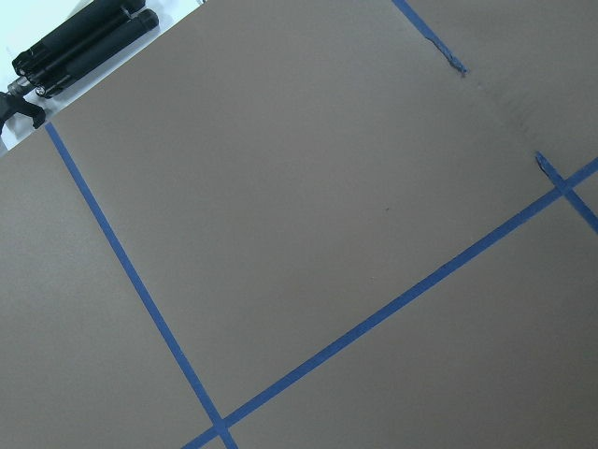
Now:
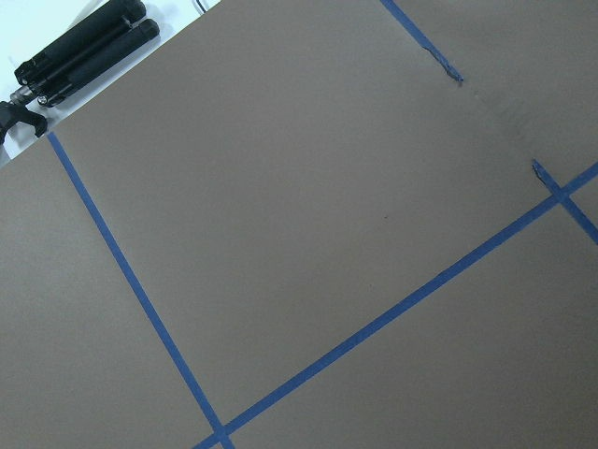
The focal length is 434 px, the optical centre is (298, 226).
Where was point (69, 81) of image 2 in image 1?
[67, 72]
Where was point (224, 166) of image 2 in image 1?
[224, 157]
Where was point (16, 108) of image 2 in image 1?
[14, 98]
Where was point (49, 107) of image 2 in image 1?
[48, 98]
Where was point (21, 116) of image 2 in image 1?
[19, 107]
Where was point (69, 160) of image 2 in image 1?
[67, 151]
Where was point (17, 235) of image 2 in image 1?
[15, 227]
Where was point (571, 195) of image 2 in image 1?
[574, 188]
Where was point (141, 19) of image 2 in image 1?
[140, 9]
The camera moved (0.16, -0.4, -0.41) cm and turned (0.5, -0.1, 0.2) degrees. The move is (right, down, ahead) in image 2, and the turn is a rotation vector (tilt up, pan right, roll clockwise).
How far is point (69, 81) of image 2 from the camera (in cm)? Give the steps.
In image 1: (67, 72)
Lens distortion: small
Corrected for the turn = (67, 72) rotated by (-0.5, 0.1, -0.2) degrees = (68, 77)
Disparity in y = 77 - 81 = -4 px, too small to triangulate
Depth ≈ 60.8 cm
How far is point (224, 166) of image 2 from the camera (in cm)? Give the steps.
In image 1: (224, 157)
Lens distortion: small
Corrected for the turn = (224, 157) rotated by (-0.5, 0.1, -0.2) degrees = (225, 161)
Disparity in y = 161 - 166 = -5 px, too small to triangulate
Depth ≈ 47.6 cm
